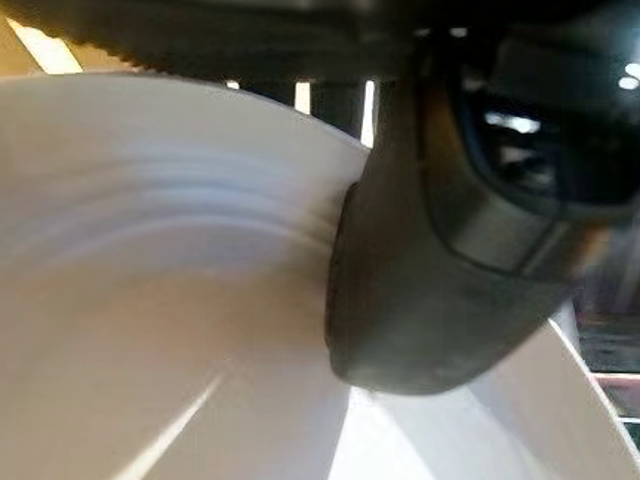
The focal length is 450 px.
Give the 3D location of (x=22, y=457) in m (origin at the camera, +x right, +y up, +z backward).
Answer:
(-0.062, -0.045, -0.097)

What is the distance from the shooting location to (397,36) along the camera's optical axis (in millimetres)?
51

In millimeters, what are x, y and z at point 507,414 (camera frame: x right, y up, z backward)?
(39, -36, -96)

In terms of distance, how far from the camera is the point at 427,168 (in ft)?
0.280

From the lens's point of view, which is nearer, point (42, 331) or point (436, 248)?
point (436, 248)

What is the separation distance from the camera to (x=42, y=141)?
72 millimetres

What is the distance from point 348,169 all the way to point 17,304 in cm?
7.5

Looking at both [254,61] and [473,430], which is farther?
[473,430]

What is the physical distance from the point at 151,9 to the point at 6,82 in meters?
0.039

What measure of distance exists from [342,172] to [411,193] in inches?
0.79

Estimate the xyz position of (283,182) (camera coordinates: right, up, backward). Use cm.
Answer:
(-0.7, 1.1, -8.2)

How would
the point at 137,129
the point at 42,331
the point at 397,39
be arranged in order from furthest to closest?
the point at 42,331 > the point at 137,129 > the point at 397,39

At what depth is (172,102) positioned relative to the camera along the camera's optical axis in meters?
0.071

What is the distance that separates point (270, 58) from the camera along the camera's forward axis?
0.198 ft

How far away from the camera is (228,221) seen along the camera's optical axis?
0.089 metres

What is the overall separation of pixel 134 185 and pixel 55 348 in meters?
0.047

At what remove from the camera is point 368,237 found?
0.067 m

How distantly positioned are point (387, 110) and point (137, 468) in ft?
0.317

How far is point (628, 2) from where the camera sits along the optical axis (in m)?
0.047

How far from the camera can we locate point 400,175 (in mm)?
91

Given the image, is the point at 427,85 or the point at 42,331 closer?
the point at 427,85

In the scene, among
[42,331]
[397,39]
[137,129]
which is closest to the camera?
[397,39]

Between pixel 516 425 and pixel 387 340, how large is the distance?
3.7cm
